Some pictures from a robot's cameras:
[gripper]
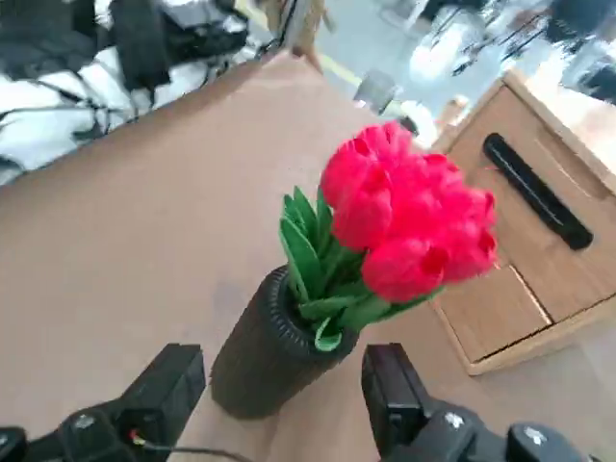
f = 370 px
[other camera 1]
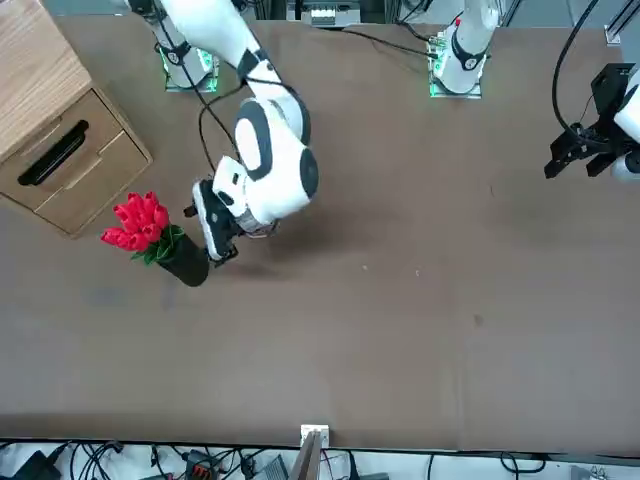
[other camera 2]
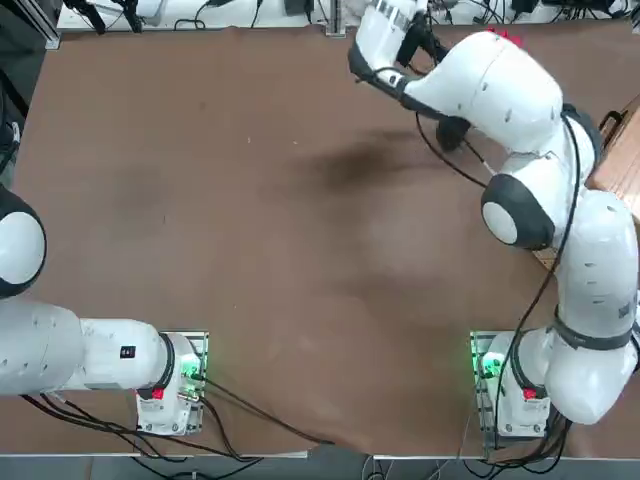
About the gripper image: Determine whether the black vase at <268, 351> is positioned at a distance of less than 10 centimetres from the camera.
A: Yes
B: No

B

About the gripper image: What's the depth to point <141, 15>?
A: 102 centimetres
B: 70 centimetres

B

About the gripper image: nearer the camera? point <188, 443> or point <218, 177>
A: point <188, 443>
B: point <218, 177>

A

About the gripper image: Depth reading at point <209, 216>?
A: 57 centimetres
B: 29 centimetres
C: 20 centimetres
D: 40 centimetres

A

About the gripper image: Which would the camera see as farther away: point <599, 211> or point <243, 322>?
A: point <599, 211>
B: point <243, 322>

A

